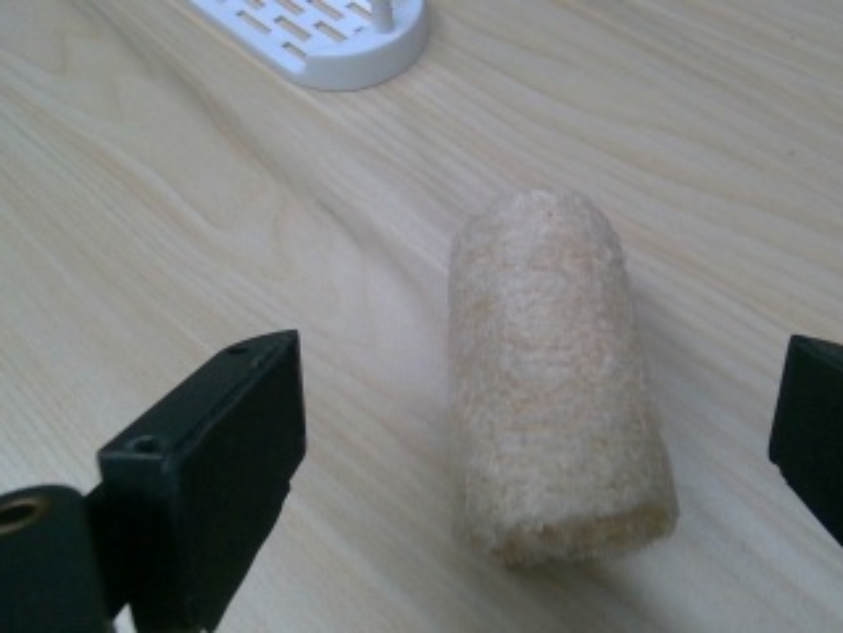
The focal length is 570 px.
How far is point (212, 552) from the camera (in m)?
0.07
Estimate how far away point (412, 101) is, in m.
0.23
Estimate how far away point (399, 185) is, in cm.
20.5
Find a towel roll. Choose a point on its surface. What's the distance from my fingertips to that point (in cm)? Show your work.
Where the fingertips would meet: at (526, 349), depth ≈ 11.2 cm
Towel roll: at (557, 383), depth ≈ 11.8 cm
Forward = object depth - fingertip depth = 11.8 - 11.2 = 0.6 cm
Right of the fingertips ≈ 0.7 cm
Down from the fingertips ≈ 0.7 cm
Total distance = √(forward² + right² + down²) = √(0.6² + 0.7² + 0.7²) = 1.2 cm
